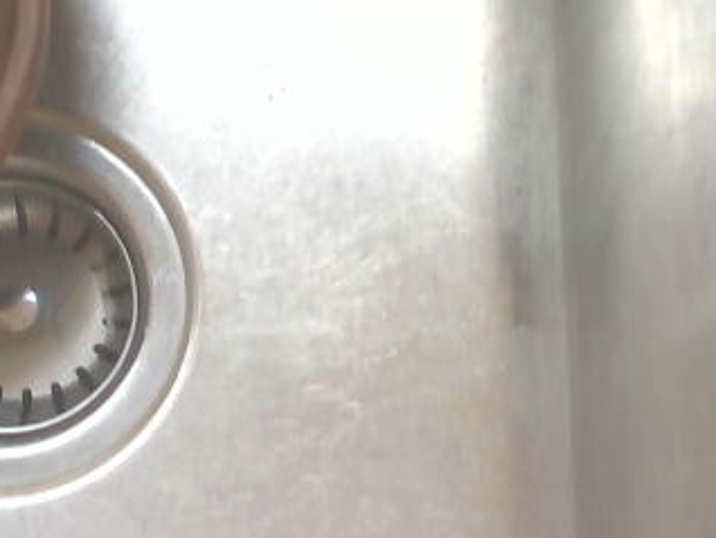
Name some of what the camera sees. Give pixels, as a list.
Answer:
- round drain (12, 309)

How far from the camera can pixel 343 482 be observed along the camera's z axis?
0.389 m

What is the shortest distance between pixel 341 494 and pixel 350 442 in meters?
0.015

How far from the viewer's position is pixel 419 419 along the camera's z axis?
0.391 metres

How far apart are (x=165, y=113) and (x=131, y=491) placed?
11.0cm

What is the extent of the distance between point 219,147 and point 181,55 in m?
0.029

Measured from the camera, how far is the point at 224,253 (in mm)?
394

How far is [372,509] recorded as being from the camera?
0.389 meters

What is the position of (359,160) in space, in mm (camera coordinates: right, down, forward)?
(0, -31, 397)

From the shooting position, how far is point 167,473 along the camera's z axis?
38.9cm

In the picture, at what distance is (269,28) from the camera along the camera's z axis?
399 mm

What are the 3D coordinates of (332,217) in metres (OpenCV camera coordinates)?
(-0.008, -0.015, 0.396)

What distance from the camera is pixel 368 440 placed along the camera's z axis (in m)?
0.391

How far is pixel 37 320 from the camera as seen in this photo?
0.396m

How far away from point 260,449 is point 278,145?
88mm
